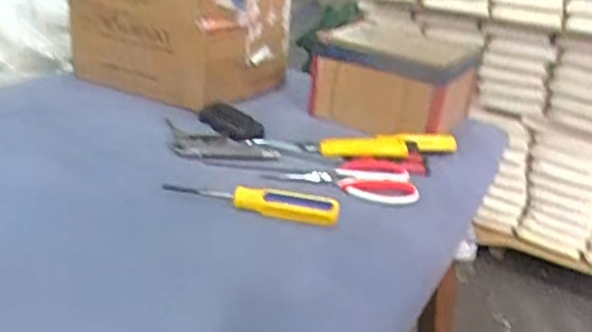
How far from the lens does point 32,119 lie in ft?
2.561

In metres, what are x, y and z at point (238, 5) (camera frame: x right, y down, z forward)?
(-0.078, -0.217, 0.810)

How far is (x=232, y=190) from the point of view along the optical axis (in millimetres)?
664

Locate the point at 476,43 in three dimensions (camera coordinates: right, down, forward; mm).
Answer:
(505, -342, 1675)

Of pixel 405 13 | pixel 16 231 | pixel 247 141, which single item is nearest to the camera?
pixel 16 231

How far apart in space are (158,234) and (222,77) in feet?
1.175

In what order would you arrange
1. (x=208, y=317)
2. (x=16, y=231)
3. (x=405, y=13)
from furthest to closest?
(x=405, y=13) → (x=16, y=231) → (x=208, y=317)

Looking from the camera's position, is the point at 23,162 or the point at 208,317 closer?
the point at 208,317

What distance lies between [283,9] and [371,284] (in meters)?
0.547

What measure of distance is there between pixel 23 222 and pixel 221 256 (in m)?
0.208

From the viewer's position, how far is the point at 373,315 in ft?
1.748

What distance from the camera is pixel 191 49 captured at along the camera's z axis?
871mm

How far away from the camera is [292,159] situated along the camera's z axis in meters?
0.758

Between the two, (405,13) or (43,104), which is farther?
(405,13)

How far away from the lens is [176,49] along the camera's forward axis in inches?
33.63

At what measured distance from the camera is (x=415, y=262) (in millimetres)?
613

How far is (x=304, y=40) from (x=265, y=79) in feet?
3.977

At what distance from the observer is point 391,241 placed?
24.21 inches

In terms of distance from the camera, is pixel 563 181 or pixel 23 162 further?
pixel 563 181

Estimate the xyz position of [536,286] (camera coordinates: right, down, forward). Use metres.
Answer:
(0.731, 0.366, 1.819)

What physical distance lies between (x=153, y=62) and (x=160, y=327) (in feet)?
1.736

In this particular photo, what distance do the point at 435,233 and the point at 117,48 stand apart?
0.587m

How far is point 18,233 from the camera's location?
1.942 ft
